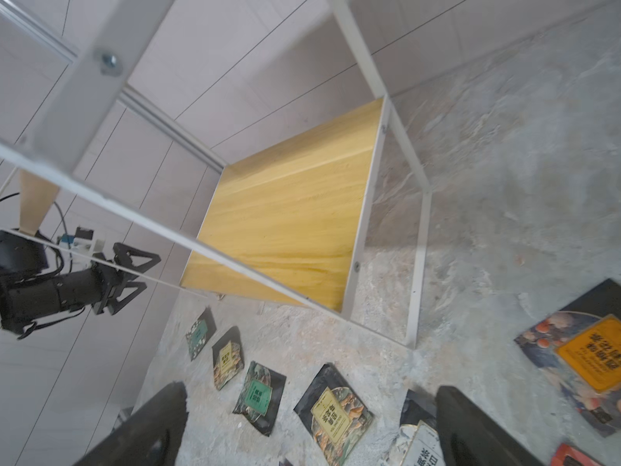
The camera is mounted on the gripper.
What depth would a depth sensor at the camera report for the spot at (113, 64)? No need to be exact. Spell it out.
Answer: four inches
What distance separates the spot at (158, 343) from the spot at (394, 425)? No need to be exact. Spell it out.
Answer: twenty-nine inches
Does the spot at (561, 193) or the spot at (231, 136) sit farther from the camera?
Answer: the spot at (231, 136)
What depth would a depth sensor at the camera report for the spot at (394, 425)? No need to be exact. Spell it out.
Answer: eleven inches
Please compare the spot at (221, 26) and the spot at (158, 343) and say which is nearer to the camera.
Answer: the spot at (221, 26)
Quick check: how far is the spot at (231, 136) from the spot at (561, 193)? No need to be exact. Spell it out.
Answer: twenty-nine inches
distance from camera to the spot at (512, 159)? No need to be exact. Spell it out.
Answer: twelve inches
